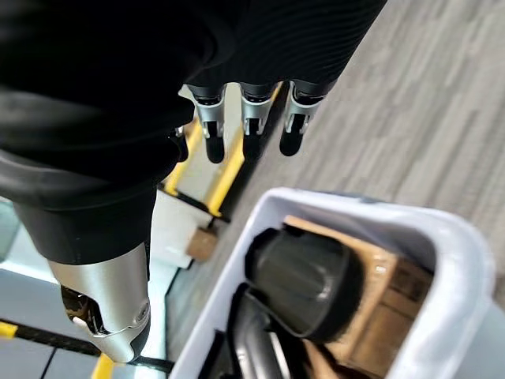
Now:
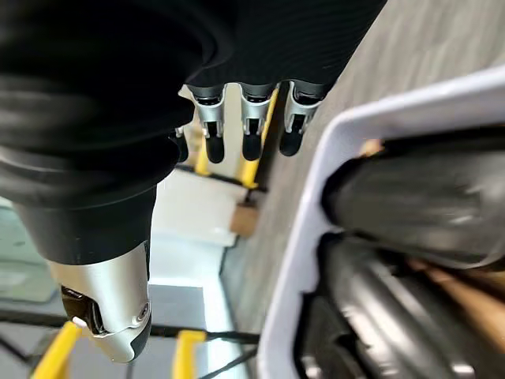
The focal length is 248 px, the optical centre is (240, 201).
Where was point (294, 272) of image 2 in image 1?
[213, 312]
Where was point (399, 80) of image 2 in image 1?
[347, 159]
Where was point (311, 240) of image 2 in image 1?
[232, 285]
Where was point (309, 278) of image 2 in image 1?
[223, 318]
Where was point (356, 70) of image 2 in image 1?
[319, 138]
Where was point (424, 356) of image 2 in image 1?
out of view
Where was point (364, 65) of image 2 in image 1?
[326, 137]
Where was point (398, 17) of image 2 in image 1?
[358, 106]
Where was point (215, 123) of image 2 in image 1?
on the gripper
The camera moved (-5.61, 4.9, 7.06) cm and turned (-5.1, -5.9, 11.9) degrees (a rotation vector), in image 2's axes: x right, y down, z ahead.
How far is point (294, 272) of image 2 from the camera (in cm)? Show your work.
Same point in image 1: (213, 312)
Lens distortion: small
Corrected for the turn = (213, 312) rotated by (5.1, 5.9, -11.9) degrees = (259, 287)
Shift in x = 259 - 294 = -35 px
Pixels from centre = 259 - 240 = 19 px
Depth = (focal length × move right - pixels from centre × move ahead) / shift = (248 × (-5.61) - 19 × 7.06) / (-35) = (-1391.28 - 134.14) / (-35) = -1525.42 / (-35) = 43.6 cm
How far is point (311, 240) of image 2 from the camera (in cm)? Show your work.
Same point in image 1: (232, 285)
Lens distortion: small
Corrected for the turn = (232, 285) rotated by (5.1, 5.9, -11.9) degrees = (272, 259)
Shift in x = 272 - 311 = -39 px
Pixels from centre = 272 - 240 = 32 px
Depth = (focal length × move right - pixels from centre × move ahead) / shift = (248 × (-5.61) - 32 × 7.06) / (-39) = (-1391.28 - 225.92) / (-39) = -1617.2 / (-39) = 41.5 cm
